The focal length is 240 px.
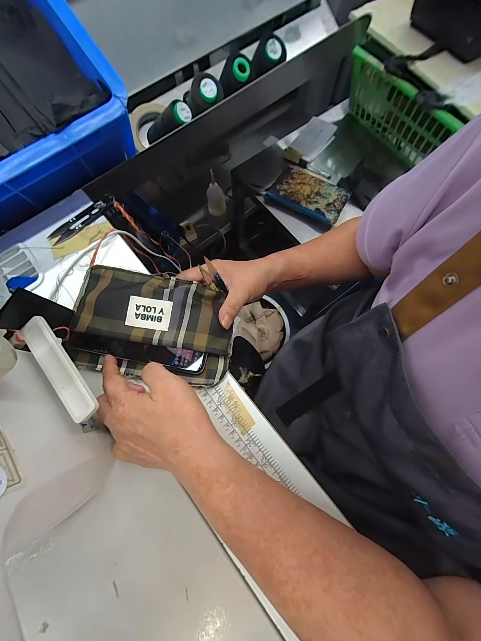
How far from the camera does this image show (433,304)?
197 mm

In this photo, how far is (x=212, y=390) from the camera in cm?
26.9

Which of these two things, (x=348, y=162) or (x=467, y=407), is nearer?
(x=467, y=407)

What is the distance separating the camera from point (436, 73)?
0.555 metres

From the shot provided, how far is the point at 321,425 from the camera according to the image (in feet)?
1.328

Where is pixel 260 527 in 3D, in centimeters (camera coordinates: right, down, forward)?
(1.4, 14.3, 16.4)

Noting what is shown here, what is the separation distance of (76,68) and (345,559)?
0.592m

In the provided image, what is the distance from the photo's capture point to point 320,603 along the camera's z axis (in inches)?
5.90

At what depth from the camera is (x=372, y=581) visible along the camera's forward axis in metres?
0.161

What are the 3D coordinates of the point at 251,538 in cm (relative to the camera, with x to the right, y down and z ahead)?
(0.8, 15.0, 16.3)

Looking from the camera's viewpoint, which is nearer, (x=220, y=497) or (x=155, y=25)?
(x=220, y=497)

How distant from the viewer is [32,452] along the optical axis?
16.3cm

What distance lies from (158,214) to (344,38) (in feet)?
1.931

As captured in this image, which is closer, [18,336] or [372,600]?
[372,600]

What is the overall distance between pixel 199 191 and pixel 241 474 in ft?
3.523

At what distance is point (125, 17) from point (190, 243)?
0.505 m

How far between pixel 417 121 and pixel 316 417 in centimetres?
75.3

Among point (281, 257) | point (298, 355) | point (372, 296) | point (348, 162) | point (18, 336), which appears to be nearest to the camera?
point (18, 336)

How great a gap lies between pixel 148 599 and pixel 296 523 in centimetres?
17.3

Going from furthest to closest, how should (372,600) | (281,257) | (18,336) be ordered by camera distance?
(281,257) → (18,336) → (372,600)

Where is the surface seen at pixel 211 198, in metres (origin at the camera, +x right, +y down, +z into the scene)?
(-0.106, -0.439, 0.859)

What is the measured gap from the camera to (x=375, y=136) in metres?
0.722

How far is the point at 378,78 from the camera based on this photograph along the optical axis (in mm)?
607
